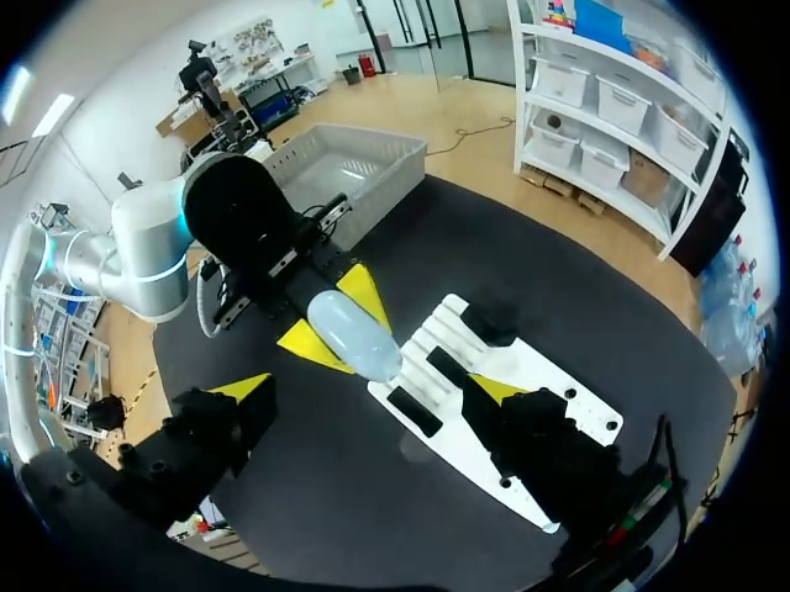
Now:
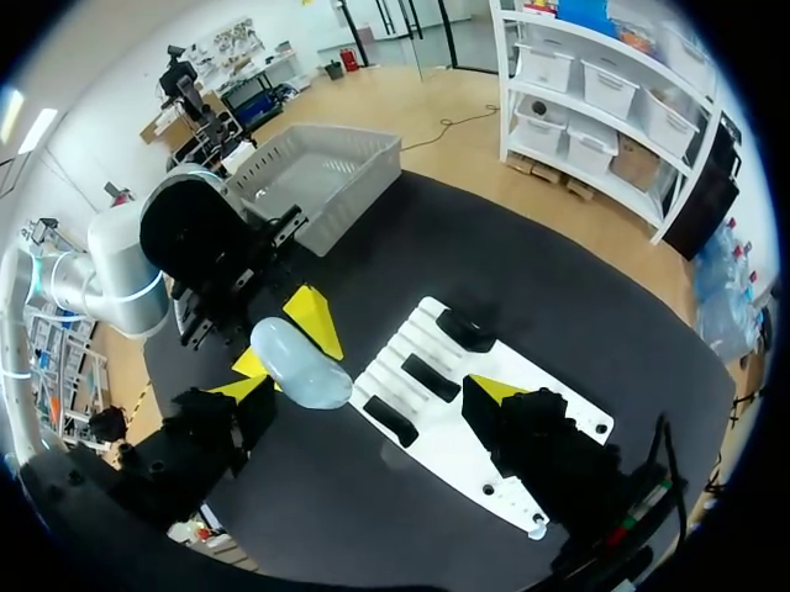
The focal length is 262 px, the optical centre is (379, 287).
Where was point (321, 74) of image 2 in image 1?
[338, 79]
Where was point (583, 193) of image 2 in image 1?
[593, 207]
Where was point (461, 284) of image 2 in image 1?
[483, 283]
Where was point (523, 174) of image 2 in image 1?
[536, 186]
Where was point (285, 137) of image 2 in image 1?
[309, 136]
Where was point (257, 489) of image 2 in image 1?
[266, 481]
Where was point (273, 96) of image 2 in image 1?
[290, 98]
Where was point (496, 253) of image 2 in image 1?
[515, 256]
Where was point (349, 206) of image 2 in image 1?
[376, 205]
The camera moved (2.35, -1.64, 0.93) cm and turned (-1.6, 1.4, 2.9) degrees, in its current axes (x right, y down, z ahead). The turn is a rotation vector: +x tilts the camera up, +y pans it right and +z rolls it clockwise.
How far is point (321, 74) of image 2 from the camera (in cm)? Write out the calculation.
Same point in image 1: (338, 79)
Lens distortion: too large to triangulate
Estimated depth: about 340.5 cm
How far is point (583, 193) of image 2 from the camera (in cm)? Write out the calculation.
Same point in image 1: (593, 207)
Lens distortion: too large to triangulate
Estimated depth: about 109.9 cm
